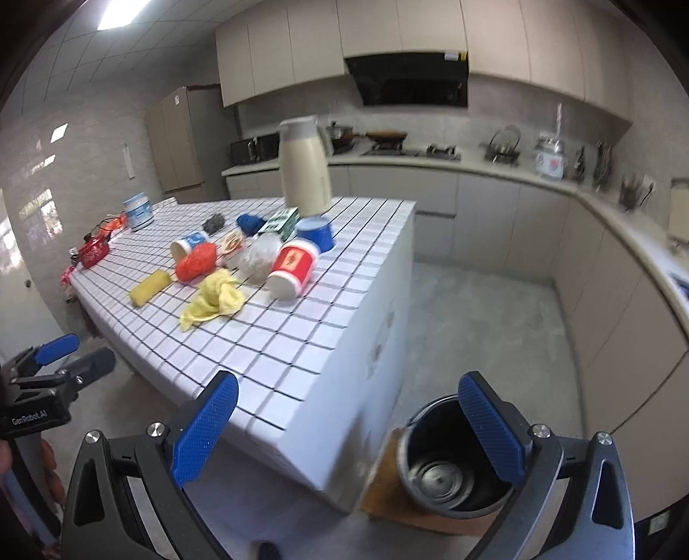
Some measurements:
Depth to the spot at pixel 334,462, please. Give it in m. About 0.415 m
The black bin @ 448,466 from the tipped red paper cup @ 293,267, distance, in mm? About 591 mm
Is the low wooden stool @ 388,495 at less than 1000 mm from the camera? Yes
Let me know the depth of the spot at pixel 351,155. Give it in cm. About 176.9 cm
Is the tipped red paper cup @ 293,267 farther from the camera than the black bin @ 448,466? No
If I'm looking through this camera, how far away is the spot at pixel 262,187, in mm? About 2103 mm
